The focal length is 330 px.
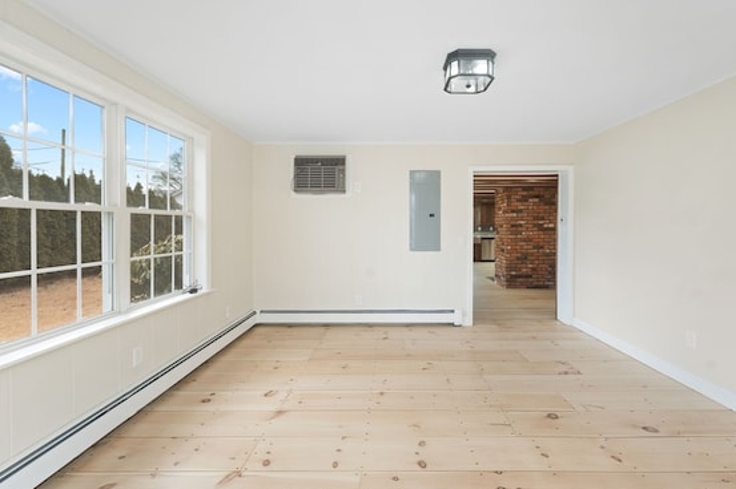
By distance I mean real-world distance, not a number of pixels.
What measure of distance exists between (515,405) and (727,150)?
7.78ft

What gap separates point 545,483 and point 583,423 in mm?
702

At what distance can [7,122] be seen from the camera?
5.43ft

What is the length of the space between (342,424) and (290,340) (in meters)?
1.75

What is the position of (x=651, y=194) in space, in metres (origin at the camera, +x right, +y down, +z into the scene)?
(2.61, -0.46, 2.91)

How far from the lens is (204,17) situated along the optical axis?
1671mm

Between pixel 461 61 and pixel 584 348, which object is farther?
pixel 584 348

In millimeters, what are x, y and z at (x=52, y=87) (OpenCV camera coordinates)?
(-1722, -872, 1869)

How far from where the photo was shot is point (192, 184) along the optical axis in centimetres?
322

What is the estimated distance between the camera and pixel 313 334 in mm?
4065

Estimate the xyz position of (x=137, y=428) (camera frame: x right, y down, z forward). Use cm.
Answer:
(-145, 116, 224)

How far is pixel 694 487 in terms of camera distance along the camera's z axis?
1654 millimetres

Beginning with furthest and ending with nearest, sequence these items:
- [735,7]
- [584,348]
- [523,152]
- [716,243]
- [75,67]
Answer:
[523,152] > [584,348] > [716,243] > [75,67] > [735,7]

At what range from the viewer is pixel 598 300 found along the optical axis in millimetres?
3725

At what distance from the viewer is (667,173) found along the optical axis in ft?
8.95

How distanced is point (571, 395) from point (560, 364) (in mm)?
595

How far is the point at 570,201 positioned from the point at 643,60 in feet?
7.94

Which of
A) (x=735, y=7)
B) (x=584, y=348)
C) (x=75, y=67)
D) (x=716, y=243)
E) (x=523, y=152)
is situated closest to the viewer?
(x=735, y=7)

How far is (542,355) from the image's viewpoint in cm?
330

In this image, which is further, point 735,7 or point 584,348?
point 584,348

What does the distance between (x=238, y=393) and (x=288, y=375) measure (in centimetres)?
44

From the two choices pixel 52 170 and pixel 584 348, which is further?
pixel 584 348

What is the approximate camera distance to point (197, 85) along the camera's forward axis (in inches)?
100
